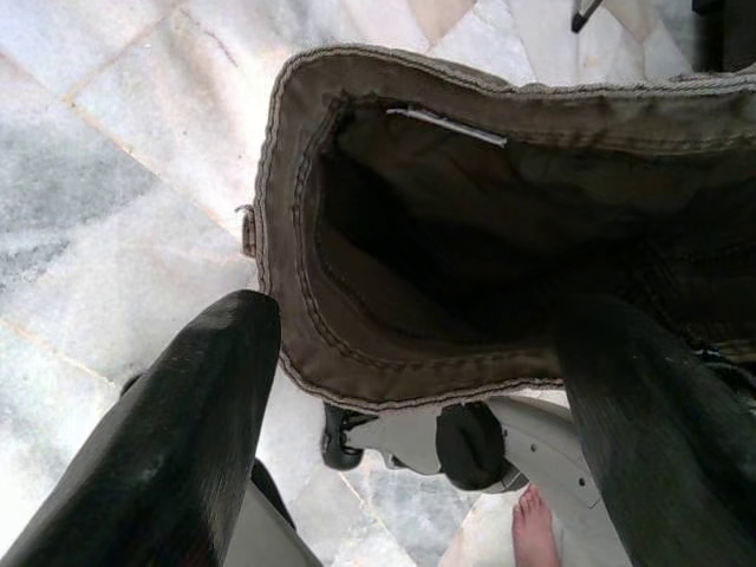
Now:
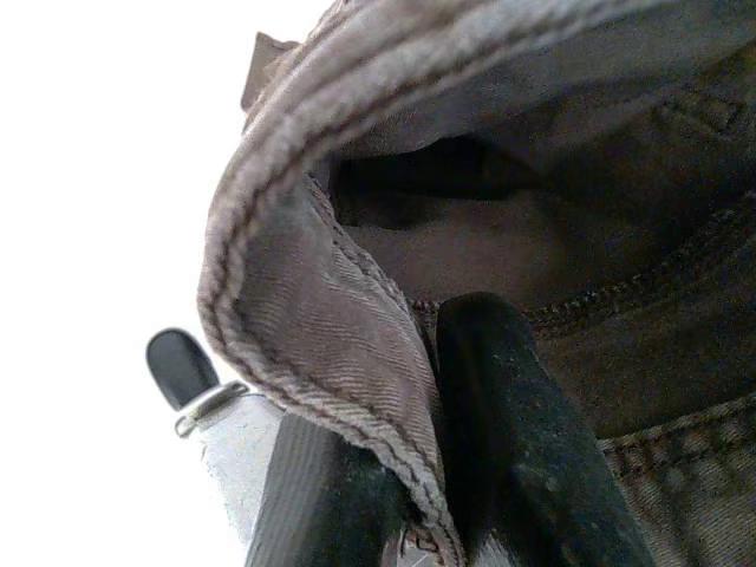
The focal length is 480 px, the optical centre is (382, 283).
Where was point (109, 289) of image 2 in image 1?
[98, 324]
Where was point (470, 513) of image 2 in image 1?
on the gripper
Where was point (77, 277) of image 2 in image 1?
[71, 306]
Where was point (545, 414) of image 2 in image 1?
on the gripper
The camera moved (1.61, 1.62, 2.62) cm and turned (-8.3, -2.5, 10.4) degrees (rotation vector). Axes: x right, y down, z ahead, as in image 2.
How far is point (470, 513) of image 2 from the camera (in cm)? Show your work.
Same point in image 1: it moves with the camera, so can't triangulate
Depth by eye ≈ 5.8 cm
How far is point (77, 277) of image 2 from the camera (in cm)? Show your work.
Same point in image 1: (71, 306)
Lens distortion: small
Corrected for the turn = (71, 306) rotated by (8.3, 2.5, -10.4) degrees = (104, 289)
Parallax in x = 104 - 77 = 27 px
Pixels from centre = 104 - 382 = -278 px
Depth = (focal length · move right - pixels from centre · move ahead) / parallax = (480 · 1.61 - (-278) · 2.62) / 27 = (772.8 - (-728.36)) / 27 = 1501.16 / 27 = 55.6 cm
